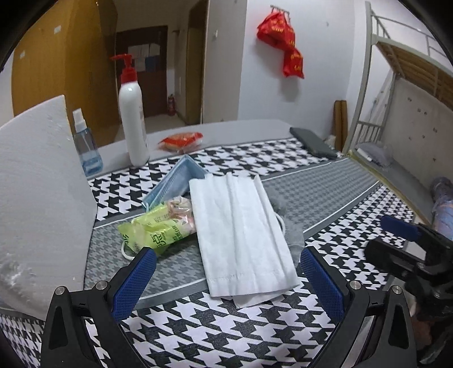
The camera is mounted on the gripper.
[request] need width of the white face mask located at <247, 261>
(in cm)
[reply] approx. 7.3 cm
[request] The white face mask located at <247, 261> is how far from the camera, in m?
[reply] approx. 0.132 m
